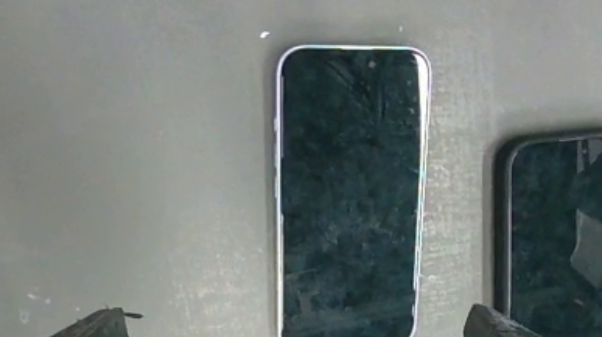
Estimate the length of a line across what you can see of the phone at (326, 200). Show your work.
Real size ≈ 7.0 cm
Edges: (275, 199), (421, 202)
Apparent size = √((421 − 275)² + (202 − 199)²) = 146 px
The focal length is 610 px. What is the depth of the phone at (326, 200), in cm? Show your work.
Depth = focal length × real size / apparent size = 610 × 7.0 / 146 = 29.2 cm
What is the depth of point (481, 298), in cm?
32.1
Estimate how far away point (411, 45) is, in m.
0.281
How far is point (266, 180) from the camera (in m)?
0.284
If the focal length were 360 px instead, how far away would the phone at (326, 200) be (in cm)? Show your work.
Depth = focal length × real size / apparent size = 360 × 7.0 / 146 = 17.3 cm
